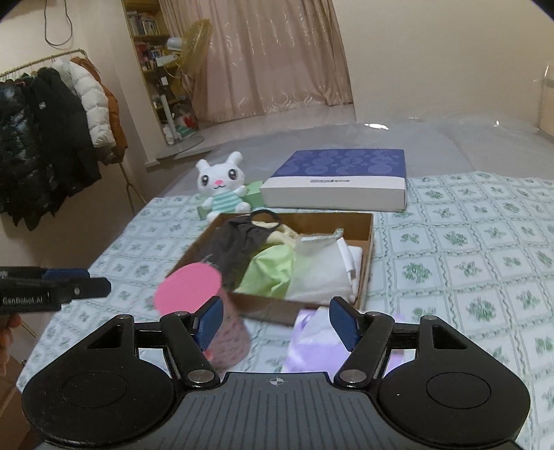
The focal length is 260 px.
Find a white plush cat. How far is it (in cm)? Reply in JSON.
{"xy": [220, 181], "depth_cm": 62.3}
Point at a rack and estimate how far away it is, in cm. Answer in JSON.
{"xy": [127, 186], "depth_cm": 158.3}
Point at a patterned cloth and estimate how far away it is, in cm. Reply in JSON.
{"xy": [468, 253], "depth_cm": 38.0}
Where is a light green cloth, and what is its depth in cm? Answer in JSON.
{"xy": [268, 274], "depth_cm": 39.3}
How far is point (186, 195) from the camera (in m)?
0.873
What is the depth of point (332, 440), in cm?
4.0
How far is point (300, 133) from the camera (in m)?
1.202
